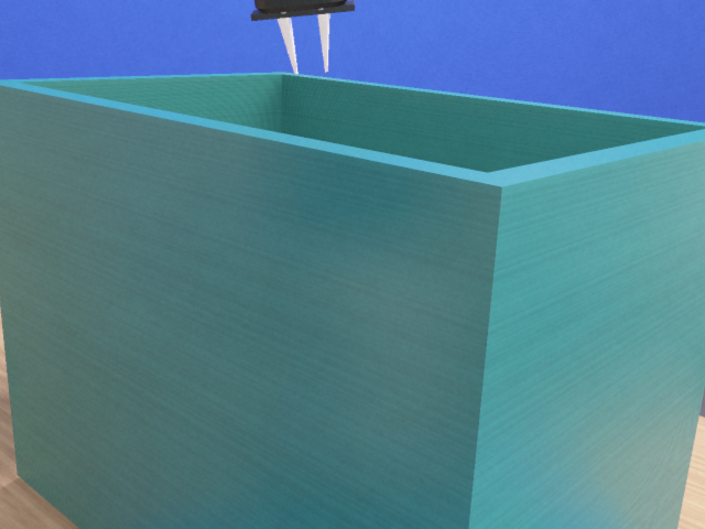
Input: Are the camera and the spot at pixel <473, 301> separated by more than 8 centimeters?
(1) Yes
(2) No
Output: 1
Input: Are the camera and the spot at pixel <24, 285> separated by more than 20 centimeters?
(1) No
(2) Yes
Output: 2
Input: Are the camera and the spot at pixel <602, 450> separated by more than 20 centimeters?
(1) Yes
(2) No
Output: 1
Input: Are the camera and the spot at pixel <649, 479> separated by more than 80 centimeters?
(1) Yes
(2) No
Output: 2
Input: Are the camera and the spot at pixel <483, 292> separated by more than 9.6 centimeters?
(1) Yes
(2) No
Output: 1
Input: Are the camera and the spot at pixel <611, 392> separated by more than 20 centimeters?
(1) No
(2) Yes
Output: 2
